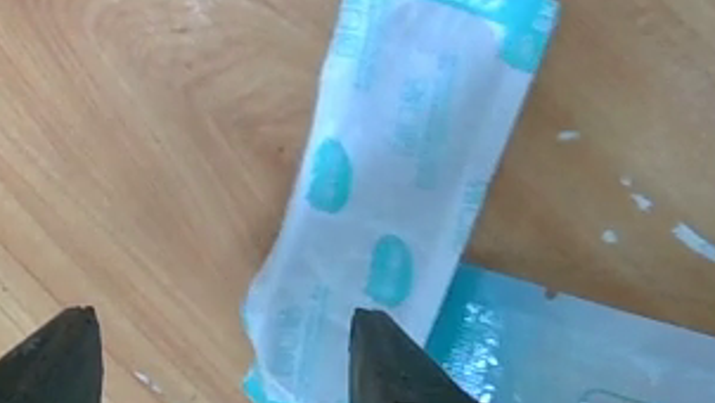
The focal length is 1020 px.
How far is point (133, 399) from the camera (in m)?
0.203
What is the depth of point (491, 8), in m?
0.157
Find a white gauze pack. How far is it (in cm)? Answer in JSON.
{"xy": [443, 29], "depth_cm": 15.9}
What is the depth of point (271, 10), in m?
0.169
